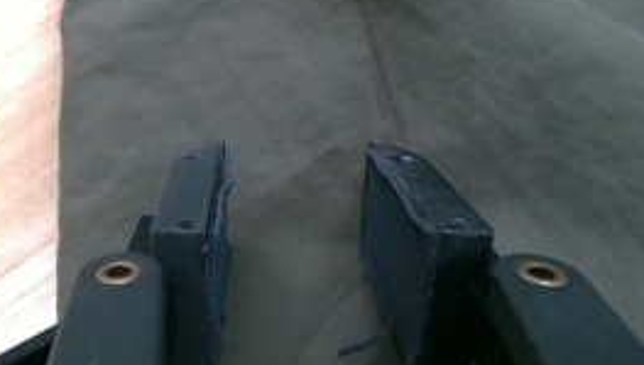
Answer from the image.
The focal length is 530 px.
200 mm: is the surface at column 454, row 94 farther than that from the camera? Nope
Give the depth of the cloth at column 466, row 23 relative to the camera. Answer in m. 0.150 m
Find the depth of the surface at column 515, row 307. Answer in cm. 6.8 cm
